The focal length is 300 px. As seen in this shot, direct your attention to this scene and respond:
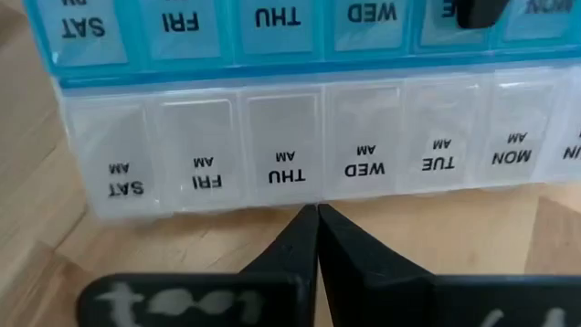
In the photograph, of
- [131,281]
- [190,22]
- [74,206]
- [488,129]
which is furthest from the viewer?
[74,206]

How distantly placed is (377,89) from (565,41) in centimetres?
6.1

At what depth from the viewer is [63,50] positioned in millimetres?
86

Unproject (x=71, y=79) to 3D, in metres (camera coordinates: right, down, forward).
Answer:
(-0.066, -0.025, 0.089)

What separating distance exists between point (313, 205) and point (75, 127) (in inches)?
3.25

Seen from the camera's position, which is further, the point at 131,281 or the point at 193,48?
the point at 193,48

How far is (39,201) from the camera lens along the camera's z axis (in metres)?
0.128

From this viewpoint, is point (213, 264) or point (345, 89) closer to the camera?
point (345, 89)

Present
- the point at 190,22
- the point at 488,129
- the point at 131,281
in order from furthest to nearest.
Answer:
the point at 488,129, the point at 190,22, the point at 131,281

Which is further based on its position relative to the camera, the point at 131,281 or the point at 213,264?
the point at 213,264

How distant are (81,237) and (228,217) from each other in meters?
0.061

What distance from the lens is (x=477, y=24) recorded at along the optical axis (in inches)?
3.35

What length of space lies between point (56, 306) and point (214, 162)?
3.30 inches

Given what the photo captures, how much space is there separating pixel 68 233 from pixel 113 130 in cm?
6.0

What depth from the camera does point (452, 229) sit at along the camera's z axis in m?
0.125

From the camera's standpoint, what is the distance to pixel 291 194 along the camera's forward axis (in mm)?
114

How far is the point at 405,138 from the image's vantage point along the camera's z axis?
10.7 cm

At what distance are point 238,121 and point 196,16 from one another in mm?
33

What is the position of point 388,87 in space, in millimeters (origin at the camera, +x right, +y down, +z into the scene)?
(33, -25, 98)

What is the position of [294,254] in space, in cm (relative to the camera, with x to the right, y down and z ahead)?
(0.1, 2.1, 6.7)

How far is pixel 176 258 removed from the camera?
0.119 m

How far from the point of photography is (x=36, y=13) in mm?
82

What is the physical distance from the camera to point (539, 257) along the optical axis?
0.397 ft
